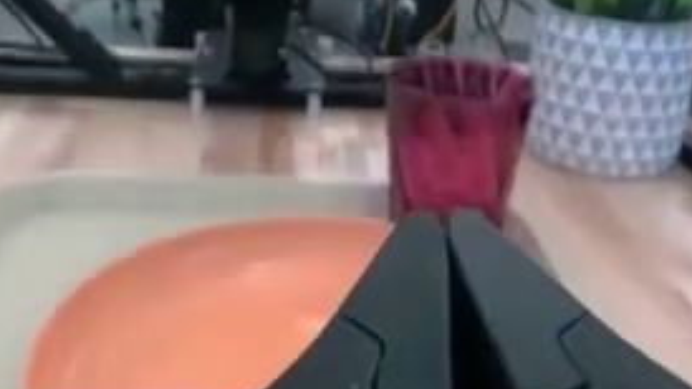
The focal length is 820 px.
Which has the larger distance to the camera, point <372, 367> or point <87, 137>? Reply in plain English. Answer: Between point <372, 367> and point <87, 137>, the more distant from the lens is point <87, 137>.
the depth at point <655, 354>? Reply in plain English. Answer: The camera is separated from point <655, 354> by 43.1 centimetres.
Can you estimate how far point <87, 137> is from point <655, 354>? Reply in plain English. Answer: Point <655, 354> and point <87, 137> are 45.8 centimetres apart.
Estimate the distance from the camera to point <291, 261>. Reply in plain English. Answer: Point <291, 261> is at a depth of 44.6 centimetres.
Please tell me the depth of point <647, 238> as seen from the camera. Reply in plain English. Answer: Point <647, 238> lies at roughly 55.8 centimetres from the camera.
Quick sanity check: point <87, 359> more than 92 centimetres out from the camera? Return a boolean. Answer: False
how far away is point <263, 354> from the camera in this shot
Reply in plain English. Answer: The image puts point <263, 354> at a depth of 39.3 centimetres.
